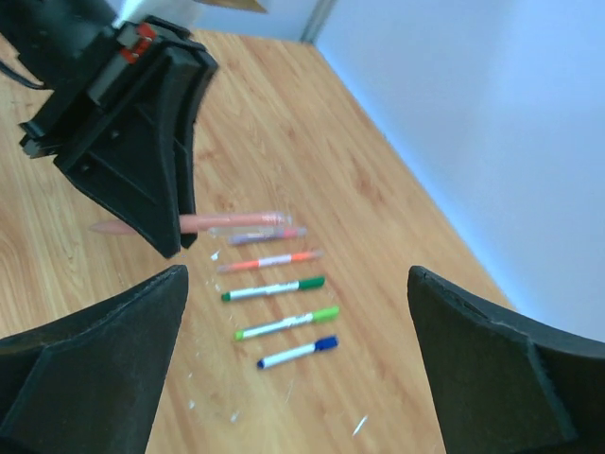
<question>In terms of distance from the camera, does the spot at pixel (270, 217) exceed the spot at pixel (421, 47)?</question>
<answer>no</answer>
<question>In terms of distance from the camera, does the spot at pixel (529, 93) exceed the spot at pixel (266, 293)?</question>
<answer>yes</answer>
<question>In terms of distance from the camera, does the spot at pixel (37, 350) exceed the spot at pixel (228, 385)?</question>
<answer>no</answer>
